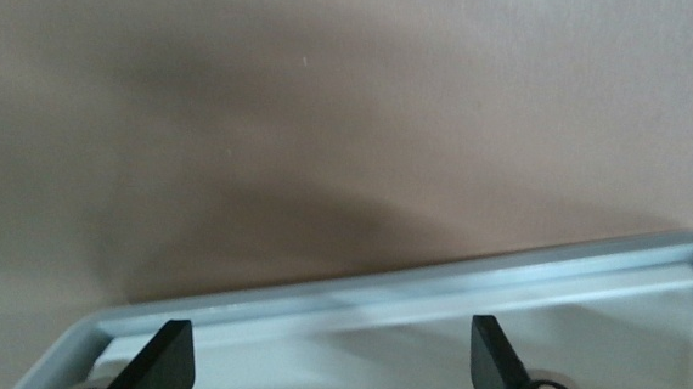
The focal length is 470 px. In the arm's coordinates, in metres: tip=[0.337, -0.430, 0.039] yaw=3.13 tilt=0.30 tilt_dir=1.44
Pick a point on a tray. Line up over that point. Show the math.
Tray: pixel (326, 332)
Where the gripper would land: (340, 284)
Error right in the picture ≈ -0.006 m
Error up in the picture ≈ -0.017 m
Picture right, in the arm's axes = (cos(yaw), sin(yaw)) = (cos(3.13), sin(3.13)) = (-1.000, 0.012)
Picture up, in the arm's axes = (-sin(yaw), cos(yaw)) = (-0.012, -1.000)
Move = error right × picture right + error up × picture up = -0.006 × (-1.000, 0.012) + (-0.017) × (-0.012, -1.000) = (0.006, 0.017) m
New position = tip + move = (0.337, -0.430) + (0.006, 0.017) = (0.343, -0.413) m
Distance to move = √(0.006² + 0.017²) = 0.018 m
Lined up before moving (within 0.02 m)? 0.018 < 0.02, so yes
